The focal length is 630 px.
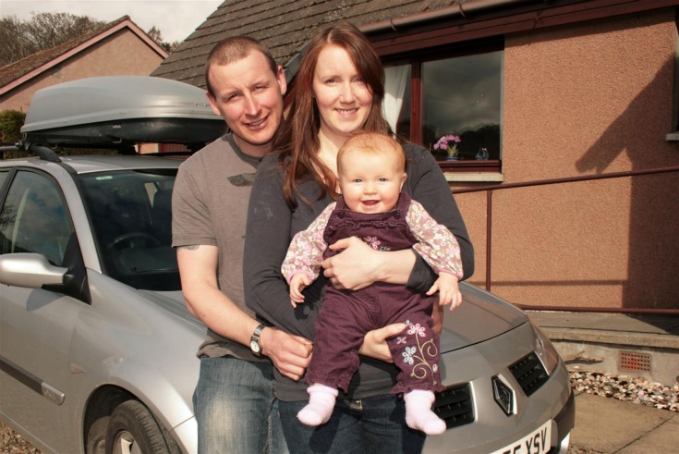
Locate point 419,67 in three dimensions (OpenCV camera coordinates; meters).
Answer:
(0.94, -1.86, 7.35)

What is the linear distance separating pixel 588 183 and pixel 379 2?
332 centimetres

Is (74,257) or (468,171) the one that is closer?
(74,257)

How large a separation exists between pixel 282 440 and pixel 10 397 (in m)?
2.04

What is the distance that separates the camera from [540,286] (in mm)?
6391

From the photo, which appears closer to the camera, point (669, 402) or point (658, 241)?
point (669, 402)

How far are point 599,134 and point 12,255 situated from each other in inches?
200

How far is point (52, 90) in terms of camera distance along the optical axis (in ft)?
13.2

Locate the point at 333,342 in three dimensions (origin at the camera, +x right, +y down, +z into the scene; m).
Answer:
(-0.02, 0.30, 1.65)

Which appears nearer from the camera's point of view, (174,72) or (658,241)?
(658,241)

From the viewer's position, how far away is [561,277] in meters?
6.22

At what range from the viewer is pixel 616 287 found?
19.3 feet

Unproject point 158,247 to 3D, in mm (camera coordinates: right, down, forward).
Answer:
(-885, 99, 3078)

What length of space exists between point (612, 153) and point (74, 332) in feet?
16.3

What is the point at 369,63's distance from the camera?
1896mm

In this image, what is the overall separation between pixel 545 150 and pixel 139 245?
453 cm

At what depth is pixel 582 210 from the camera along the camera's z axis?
237 inches

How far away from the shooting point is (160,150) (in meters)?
11.6

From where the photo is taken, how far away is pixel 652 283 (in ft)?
18.6

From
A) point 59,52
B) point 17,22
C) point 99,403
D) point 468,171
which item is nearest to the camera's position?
point 99,403

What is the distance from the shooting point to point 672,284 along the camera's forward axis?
18.3 feet

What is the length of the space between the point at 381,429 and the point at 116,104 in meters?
2.49

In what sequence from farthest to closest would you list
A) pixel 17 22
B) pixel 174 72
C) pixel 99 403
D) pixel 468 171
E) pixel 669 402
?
1. pixel 17 22
2. pixel 174 72
3. pixel 468 171
4. pixel 669 402
5. pixel 99 403
